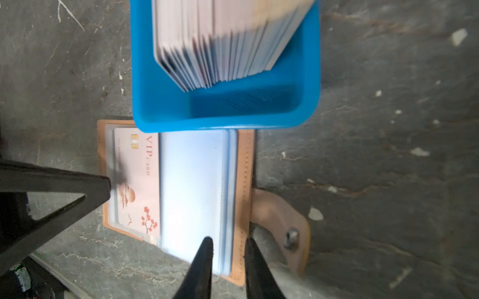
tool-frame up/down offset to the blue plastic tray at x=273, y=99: 6.8 cm up.
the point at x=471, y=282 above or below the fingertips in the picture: Below.
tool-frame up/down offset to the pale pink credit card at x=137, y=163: 1.3 cm up.
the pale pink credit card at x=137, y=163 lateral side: Left.
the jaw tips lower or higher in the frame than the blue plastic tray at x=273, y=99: Lower.
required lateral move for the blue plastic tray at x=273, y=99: Right.
